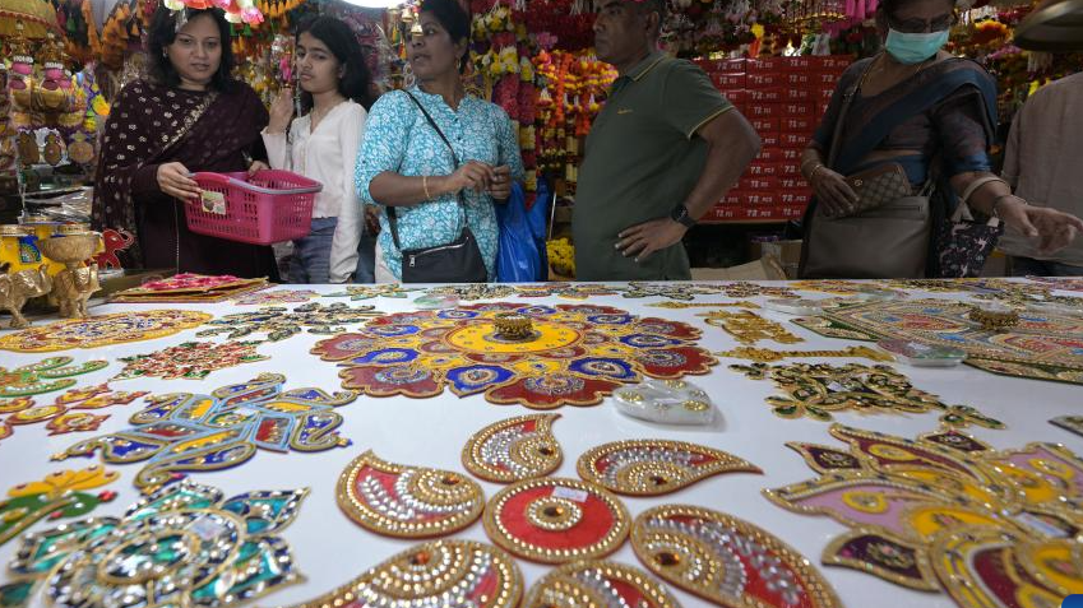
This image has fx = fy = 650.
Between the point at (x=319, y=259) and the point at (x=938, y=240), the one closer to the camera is the point at (x=938, y=240).
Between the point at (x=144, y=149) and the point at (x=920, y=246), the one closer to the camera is the point at (x=920, y=246).
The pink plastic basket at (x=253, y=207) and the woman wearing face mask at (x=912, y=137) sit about 1.47 meters from each other.
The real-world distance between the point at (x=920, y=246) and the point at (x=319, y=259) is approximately 1.54 meters.
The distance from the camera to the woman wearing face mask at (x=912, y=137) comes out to 1.40 meters.
